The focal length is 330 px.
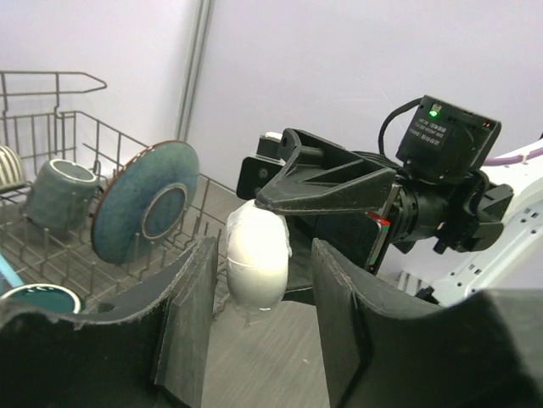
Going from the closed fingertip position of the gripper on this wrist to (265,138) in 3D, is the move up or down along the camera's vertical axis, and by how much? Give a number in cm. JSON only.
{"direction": "up", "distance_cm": 7.7}

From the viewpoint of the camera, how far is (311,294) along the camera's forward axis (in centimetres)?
18.5

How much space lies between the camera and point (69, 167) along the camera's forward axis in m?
0.54

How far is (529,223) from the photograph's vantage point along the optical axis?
0.44m

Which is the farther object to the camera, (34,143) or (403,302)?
(34,143)

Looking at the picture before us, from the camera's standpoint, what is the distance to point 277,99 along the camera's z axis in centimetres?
81.7

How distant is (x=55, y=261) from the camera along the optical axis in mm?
516

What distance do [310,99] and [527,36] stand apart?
0.41 meters

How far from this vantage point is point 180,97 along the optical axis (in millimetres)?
912

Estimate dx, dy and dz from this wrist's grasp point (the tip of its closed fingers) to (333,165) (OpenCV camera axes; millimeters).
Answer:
(43, -45, 68)

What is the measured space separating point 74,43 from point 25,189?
11.01 inches

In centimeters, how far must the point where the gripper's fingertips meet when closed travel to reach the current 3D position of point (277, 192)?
2.6

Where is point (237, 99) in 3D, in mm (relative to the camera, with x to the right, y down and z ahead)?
(-92, -276, 869)

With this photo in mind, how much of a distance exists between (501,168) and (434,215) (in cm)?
13.4

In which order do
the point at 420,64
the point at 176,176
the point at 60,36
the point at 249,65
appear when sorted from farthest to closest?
the point at 249,65, the point at 420,64, the point at 60,36, the point at 176,176

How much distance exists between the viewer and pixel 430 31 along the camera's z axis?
0.64m

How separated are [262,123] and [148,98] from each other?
286 millimetres

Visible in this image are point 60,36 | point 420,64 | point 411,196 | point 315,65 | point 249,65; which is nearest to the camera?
point 411,196

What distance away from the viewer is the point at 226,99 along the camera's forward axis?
2.898 feet

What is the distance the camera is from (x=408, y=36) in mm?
657

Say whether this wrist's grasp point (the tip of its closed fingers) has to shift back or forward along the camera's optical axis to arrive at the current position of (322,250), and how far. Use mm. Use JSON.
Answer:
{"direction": "back", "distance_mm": 23}

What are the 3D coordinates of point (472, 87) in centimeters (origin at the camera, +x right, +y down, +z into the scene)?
(38.3, -22.8, 63.3)

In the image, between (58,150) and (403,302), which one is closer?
(403,302)

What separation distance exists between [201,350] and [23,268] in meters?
0.50

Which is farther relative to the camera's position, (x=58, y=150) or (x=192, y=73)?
(x=192, y=73)

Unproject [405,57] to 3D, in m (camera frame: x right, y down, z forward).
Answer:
(0.270, -0.300, 0.668)

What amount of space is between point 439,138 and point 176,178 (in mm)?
355
